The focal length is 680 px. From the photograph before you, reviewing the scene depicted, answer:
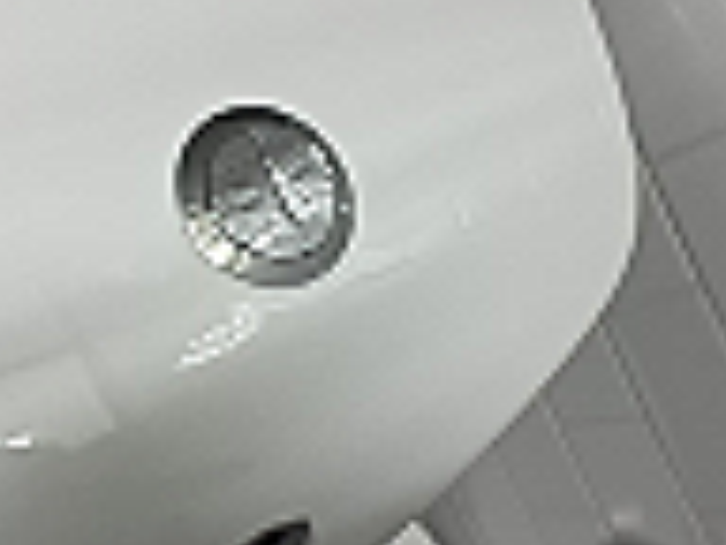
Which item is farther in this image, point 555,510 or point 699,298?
point 555,510

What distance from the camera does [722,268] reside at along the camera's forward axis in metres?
0.36

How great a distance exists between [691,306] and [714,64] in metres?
0.14

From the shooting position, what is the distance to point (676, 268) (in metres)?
0.38

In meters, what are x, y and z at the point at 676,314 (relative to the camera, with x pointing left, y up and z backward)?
(-0.188, -0.025, -0.396)

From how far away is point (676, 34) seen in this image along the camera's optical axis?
331 millimetres

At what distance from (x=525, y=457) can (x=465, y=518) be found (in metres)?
0.14

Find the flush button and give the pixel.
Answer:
(260, 193)

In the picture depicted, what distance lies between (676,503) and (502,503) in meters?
0.17

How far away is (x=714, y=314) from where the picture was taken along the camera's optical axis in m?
0.38

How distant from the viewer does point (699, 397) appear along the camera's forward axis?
0.41 metres

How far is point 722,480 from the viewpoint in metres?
0.42

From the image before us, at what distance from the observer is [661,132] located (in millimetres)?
357

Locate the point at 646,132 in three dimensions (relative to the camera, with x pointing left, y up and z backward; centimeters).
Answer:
(-15.4, 7.6, -36.3)

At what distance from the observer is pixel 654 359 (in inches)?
16.53

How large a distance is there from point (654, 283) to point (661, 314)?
21mm
